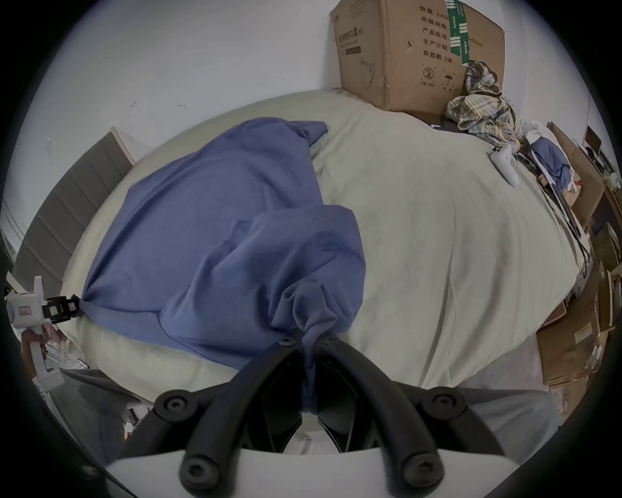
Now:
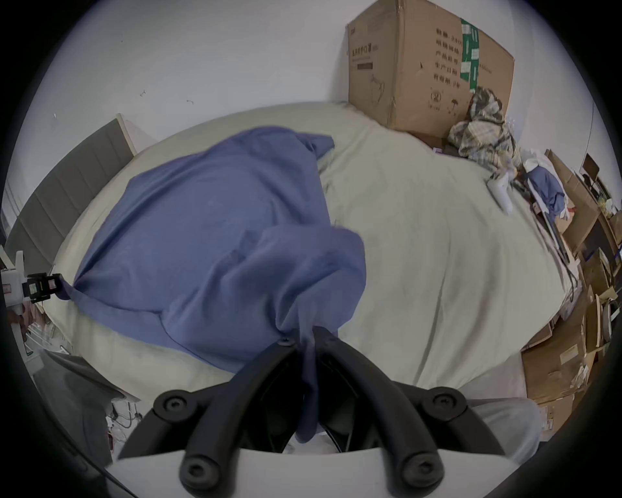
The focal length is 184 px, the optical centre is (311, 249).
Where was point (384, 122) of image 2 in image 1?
[378, 103]
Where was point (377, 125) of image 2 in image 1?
[371, 107]
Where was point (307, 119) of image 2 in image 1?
[299, 108]
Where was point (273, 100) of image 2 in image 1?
[264, 94]
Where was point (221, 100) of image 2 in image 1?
[213, 101]
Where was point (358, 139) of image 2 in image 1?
[352, 122]
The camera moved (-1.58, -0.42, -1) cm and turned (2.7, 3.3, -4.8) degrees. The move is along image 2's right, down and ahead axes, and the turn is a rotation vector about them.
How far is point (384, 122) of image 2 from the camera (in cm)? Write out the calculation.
Match in image 1: (378, 103)
Lens distortion: too large to triangulate
Depth by eye ~ 50.7 cm
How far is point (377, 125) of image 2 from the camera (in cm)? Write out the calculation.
Match in image 1: (371, 107)
Lens distortion: too large to triangulate
Depth by eye ~ 46.6 cm
